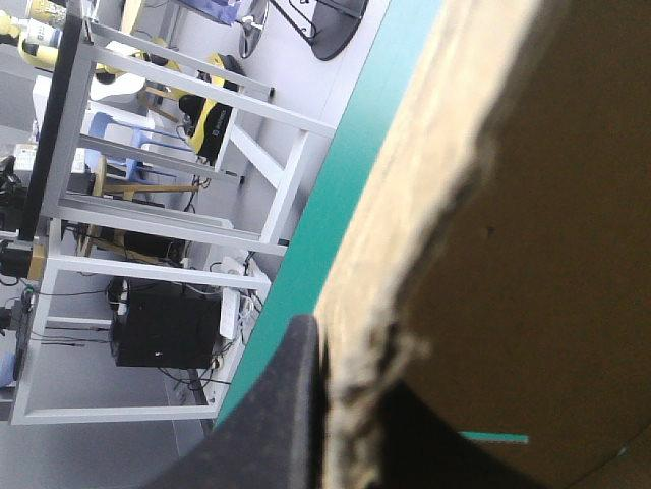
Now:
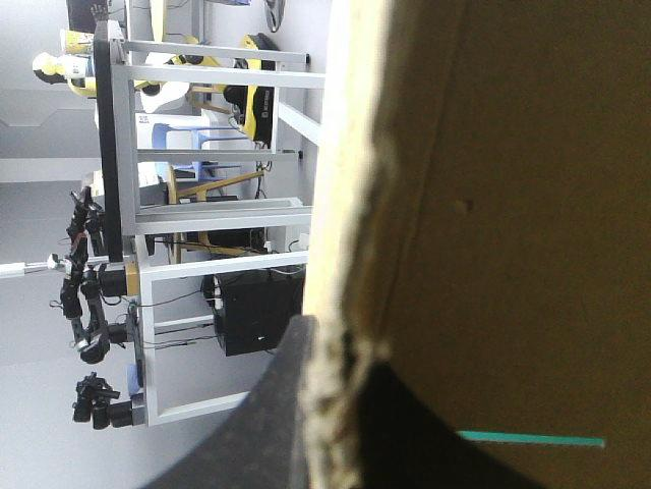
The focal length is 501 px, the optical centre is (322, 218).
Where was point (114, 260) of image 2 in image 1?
[25, 238]
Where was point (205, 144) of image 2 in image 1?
[145, 145]
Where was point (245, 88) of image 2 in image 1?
[203, 101]
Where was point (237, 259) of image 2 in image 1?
[153, 267]
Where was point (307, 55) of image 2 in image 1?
[272, 89]
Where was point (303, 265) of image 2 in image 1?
[221, 287]
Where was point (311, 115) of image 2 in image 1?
[264, 145]
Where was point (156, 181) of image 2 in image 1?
[81, 170]
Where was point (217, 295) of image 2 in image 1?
[122, 300]
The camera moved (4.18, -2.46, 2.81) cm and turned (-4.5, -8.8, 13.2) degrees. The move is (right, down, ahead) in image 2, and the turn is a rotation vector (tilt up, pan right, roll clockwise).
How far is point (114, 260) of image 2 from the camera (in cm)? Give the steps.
Same point in image 1: (25, 238)
Lens distortion: small
Corrected for the turn = (25, 238) rotated by (4.5, 8.8, -13.2) degrees = (128, 253)
Disparity in x = 128 - 114 = 14 px
Pixels from centre = 128 - 322 = -194 px
Depth = (focal length * move right - pixels from centre * move ahead) / disparity = (501 * 4.18 - (-194) * 2.81) / 14 = (2094.18 - (-545.14)) / 14 = 2639.32 / 14 = 188.5 cm
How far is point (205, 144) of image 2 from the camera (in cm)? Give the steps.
Same point in image 1: (145, 145)
Lens distortion: small
Corrected for the turn = (145, 145) rotated by (4.5, 8.8, -13.2) degrees = (210, 141)
Disparity in x = 210 - 205 = 5 px, too small to triangulate
Estimated depth ~ 402.4 cm
